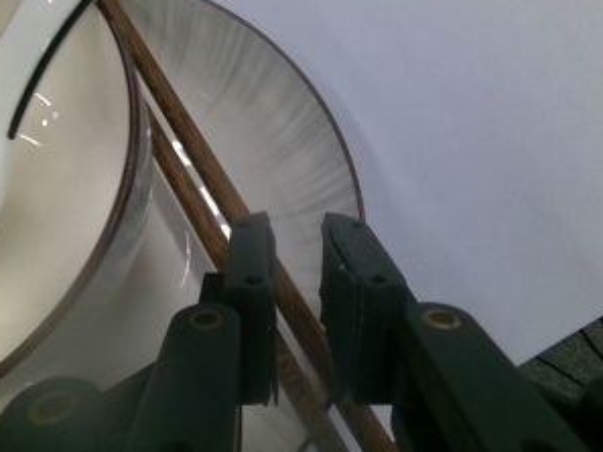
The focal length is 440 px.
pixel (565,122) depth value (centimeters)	18.2
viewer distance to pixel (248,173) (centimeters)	14.8
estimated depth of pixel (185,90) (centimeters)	15.1
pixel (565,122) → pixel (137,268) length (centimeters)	17.1
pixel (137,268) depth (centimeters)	14.3
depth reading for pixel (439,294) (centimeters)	15.9
